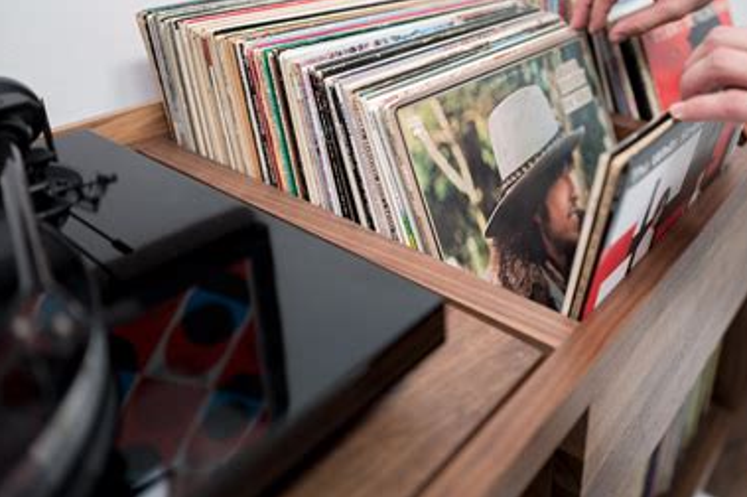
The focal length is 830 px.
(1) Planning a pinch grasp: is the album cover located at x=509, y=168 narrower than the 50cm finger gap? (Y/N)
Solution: Y
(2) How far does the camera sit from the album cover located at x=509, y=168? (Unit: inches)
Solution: It's 42.7in away.
